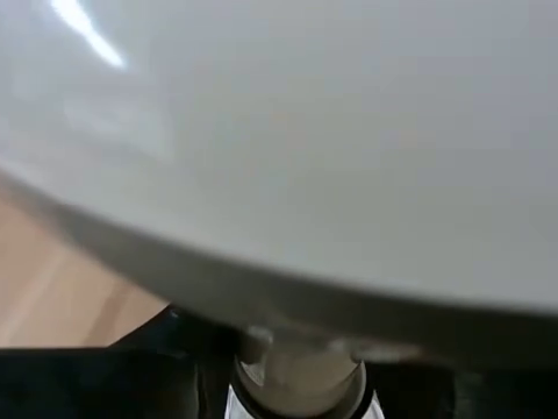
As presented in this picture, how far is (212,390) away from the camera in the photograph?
0.068m

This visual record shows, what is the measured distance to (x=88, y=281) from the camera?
0.200m

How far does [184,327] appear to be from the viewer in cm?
6.5

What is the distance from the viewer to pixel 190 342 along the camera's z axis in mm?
61

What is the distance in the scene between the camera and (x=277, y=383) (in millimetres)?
80

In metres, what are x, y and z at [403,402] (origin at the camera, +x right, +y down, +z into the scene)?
(0.024, 0.037, 0.073)

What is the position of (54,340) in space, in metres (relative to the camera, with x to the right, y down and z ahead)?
(-0.107, 0.062, 0.169)

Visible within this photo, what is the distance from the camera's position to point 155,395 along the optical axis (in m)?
0.043

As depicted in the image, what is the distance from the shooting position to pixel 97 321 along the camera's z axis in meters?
0.182

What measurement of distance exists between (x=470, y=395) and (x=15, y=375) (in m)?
0.056

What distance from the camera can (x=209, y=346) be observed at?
66 mm

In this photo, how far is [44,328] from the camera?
17.2 centimetres

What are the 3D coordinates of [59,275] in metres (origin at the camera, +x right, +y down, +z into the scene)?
(-0.121, 0.036, 0.199)
